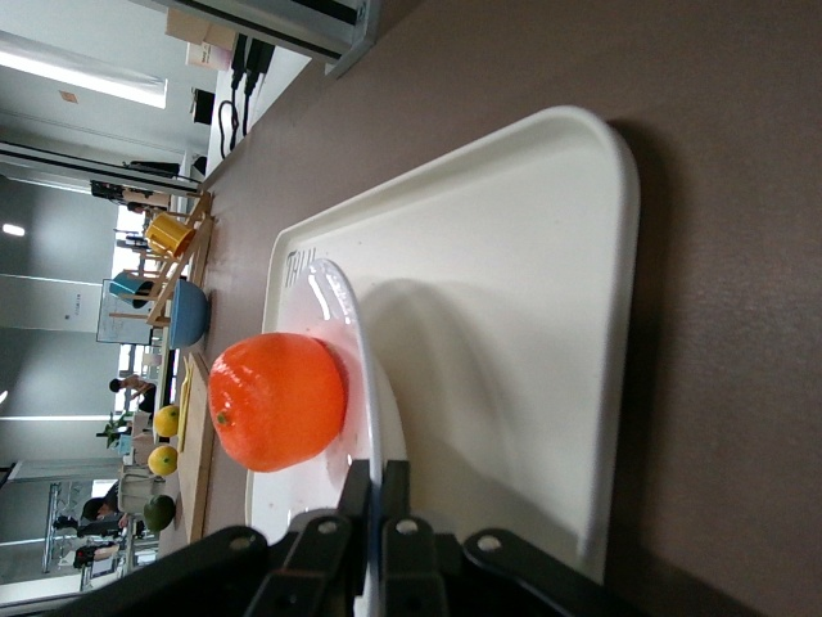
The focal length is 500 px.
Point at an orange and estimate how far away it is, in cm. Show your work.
Location: (275, 384)
Edges: (213, 421), (340, 376)
Apparent size = √((340 - 213)² + (421 - 376)²) = 135 px
Real size ≈ 6.6 cm
Distance = focal length · real size / apparent size = 500 · 6.6 / 135 = 24.4 cm
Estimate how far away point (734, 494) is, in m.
0.107
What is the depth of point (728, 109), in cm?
11.6
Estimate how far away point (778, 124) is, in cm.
10.6
